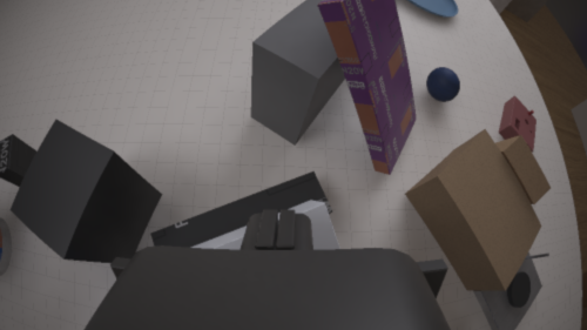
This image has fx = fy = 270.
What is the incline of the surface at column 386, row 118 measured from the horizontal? 52 deg
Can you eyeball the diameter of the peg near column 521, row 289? 4 cm
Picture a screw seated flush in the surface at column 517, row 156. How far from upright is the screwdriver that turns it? 33 deg
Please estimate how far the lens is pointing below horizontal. 68 deg
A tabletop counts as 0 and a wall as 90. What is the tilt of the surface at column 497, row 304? 0 deg
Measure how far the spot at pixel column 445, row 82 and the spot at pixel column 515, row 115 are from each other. 15 cm
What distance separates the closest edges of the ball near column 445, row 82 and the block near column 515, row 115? 9 cm
